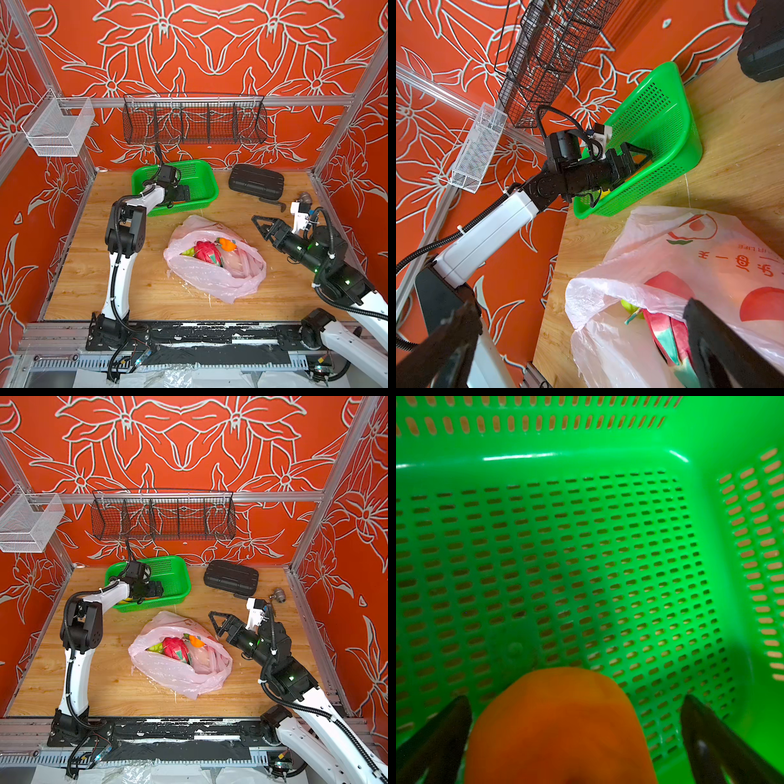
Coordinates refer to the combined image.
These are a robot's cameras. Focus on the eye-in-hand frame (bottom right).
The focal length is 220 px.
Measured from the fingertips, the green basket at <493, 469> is 4.7 inches away.
